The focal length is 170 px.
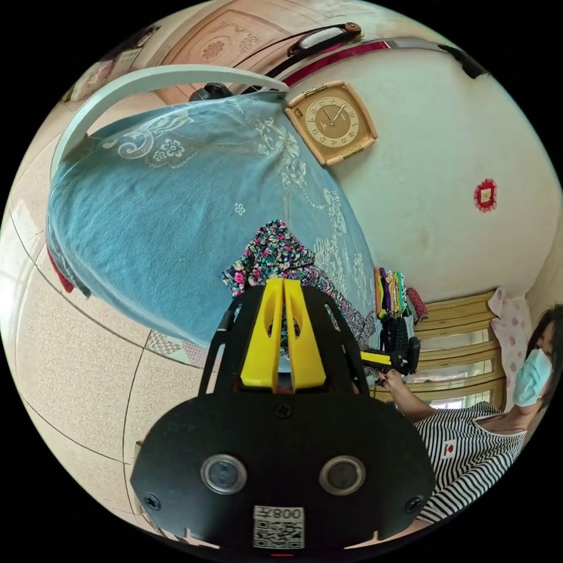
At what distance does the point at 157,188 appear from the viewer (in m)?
0.17

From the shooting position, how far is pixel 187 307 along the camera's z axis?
203mm

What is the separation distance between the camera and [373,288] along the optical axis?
4.146 ft

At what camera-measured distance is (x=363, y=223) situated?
1.19 metres

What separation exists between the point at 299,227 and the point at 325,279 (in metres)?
0.17

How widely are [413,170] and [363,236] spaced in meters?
0.65

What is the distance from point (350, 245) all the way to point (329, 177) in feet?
1.37

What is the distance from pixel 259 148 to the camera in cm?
36.9

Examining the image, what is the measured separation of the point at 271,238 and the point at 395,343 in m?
1.26

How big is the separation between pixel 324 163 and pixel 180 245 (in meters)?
0.88

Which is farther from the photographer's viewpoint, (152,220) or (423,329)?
(423,329)

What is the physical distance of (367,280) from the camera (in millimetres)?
1137

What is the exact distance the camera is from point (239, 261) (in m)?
0.24

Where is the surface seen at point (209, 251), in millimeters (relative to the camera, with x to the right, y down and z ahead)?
(-115, -52, 233)

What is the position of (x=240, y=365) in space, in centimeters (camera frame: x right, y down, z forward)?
(-1.9, 3.5, 6.6)

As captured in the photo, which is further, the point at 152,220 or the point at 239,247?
the point at 239,247

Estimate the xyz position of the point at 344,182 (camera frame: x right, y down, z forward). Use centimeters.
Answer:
(40.2, -69.6, 94.7)

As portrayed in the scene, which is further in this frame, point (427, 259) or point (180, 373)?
point (427, 259)

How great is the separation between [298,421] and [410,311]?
1982 mm

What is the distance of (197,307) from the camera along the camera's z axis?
213 mm

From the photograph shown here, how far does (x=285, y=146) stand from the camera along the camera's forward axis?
0.49 meters

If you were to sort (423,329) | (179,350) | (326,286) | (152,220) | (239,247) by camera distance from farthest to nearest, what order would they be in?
(423,329) → (179,350) → (326,286) → (239,247) → (152,220)

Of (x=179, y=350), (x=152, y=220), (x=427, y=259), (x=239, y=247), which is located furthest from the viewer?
(x=427, y=259)
